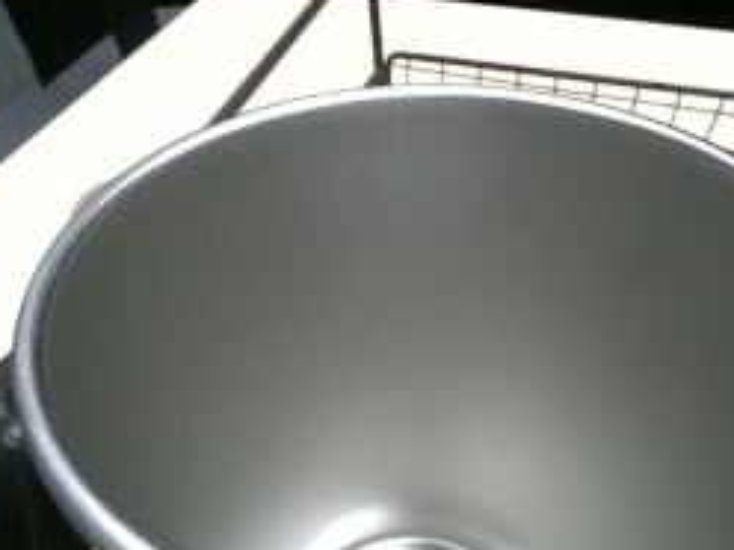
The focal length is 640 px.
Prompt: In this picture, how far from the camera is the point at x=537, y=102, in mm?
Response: The point at x=537, y=102 sits about 97 millimeters away.

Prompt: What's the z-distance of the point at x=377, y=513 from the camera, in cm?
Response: Depth: 12.3 centimeters.

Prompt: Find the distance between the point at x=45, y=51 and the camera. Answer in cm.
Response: 134.0 centimeters or so.

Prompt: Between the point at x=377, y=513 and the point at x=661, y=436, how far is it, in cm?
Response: 5.5 centimeters or so.

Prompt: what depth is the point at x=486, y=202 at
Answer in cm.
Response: It's 10.4 centimeters away.

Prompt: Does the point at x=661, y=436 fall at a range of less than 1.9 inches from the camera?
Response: no

